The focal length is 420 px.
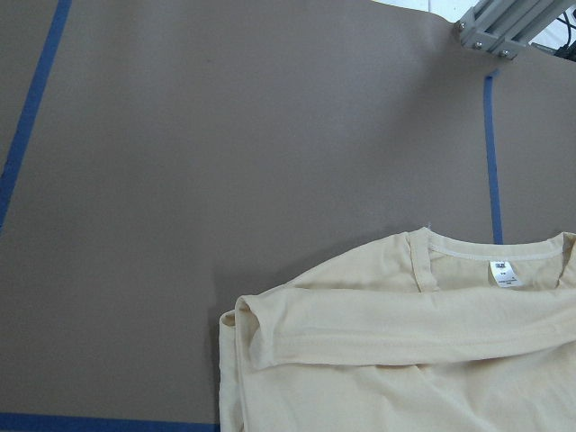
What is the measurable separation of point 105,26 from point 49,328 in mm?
238

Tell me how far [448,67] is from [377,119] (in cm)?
11.1

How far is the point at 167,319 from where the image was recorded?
28.8 cm

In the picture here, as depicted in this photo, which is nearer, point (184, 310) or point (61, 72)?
point (184, 310)

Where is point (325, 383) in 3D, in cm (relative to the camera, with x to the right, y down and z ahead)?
(2.7, 11.9, 30.2)

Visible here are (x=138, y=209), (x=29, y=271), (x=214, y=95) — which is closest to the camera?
(x=29, y=271)

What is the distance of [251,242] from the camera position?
1.046 ft

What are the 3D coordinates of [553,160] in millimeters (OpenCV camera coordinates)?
(269, -59, 425)

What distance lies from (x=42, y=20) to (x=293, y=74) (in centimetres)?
20.5

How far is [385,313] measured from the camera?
1.076 feet

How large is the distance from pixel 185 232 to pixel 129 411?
0.403ft

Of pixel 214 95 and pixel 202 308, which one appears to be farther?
pixel 214 95

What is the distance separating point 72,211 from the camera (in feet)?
0.95

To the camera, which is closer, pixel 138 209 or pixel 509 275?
pixel 138 209

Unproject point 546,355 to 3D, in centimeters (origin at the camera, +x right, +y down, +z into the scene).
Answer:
(22.0, 11.7, 35.5)

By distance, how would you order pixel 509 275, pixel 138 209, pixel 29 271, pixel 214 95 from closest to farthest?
1. pixel 29 271
2. pixel 138 209
3. pixel 214 95
4. pixel 509 275

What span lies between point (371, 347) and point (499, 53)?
1.106ft

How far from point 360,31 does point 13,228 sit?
34.1 centimetres

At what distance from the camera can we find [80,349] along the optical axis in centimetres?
26.8

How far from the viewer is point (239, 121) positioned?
346 mm

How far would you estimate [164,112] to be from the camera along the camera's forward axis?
331mm

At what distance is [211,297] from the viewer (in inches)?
11.79

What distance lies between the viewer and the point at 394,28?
0.42m
